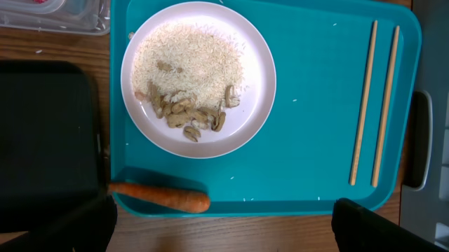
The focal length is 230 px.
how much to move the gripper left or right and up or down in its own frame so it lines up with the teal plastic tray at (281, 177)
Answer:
Move the gripper 8.2 cm to the right and 14.0 cm down.
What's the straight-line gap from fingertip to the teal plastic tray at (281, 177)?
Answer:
Looks like 25.3 cm.
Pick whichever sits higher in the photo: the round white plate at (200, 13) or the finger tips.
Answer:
The round white plate at (200, 13) is higher in the photo.
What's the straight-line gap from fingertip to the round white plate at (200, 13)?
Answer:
Looks like 24.1 cm.
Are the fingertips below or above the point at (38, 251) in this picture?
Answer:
The fingertips appear above the point at (38, 251) in the picture.
